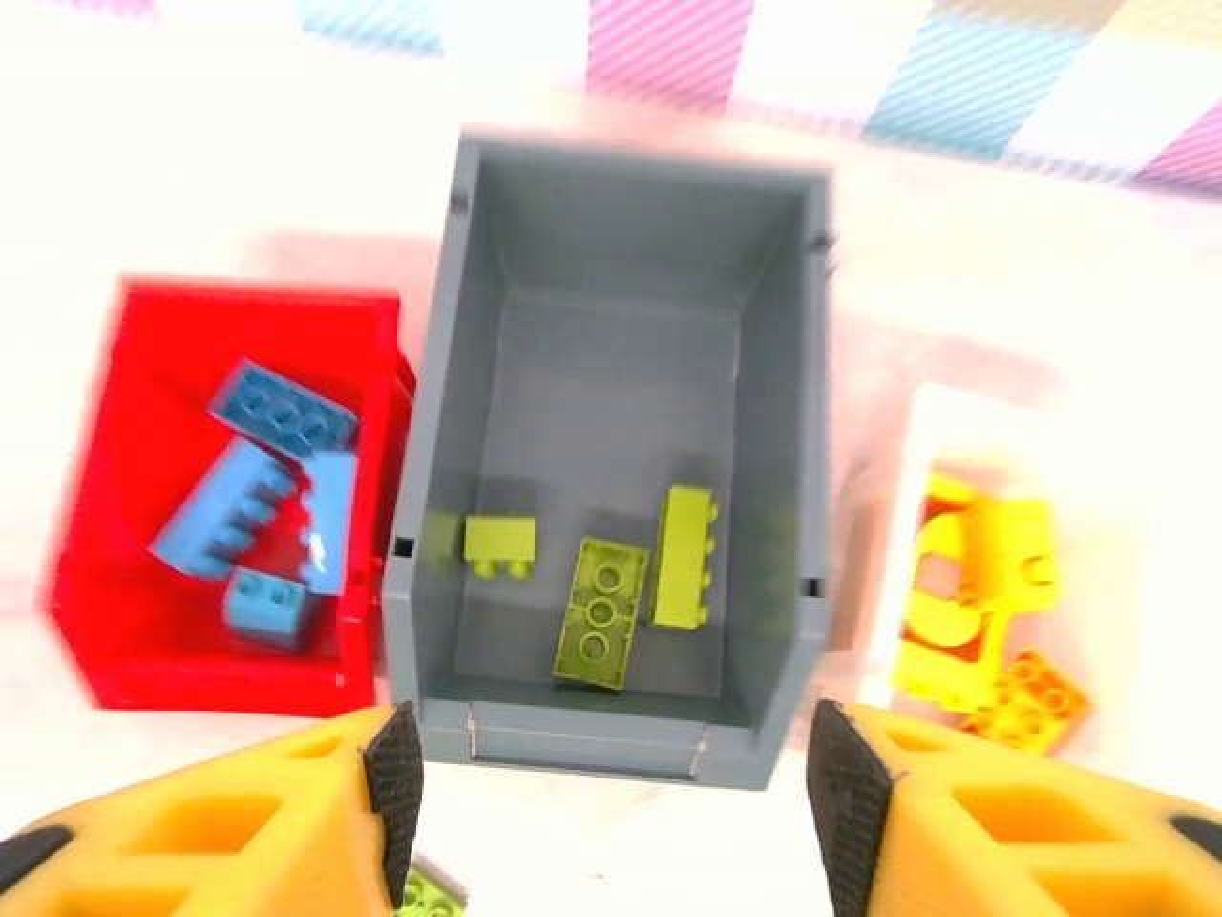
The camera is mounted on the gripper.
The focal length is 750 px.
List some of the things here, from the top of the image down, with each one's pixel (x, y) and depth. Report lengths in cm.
1. gray plastic bin: [608, 331]; 40.5 cm
2. blue toy brick: [256, 402]; 36.2 cm
3. white plastic bin: [999, 447]; 33.3 cm
4. blue toy brick: [331, 474]; 32.6 cm
5. blue toy brick: [241, 491]; 34.0 cm
6. yellow toy brick: [1014, 539]; 32.5 cm
7. yellow toy brick: [489, 541]; 34.0 cm
8. yellow toy brick: [684, 543]; 34.4 cm
9. blue toy brick: [258, 606]; 33.1 cm
10. red plastic bin: [142, 635]; 32.9 cm
11. green toy brick: [596, 637]; 34.2 cm
12. yellow toy brick: [951, 644]; 33.9 cm
13. yellow toy brick: [1033, 707]; 32.2 cm

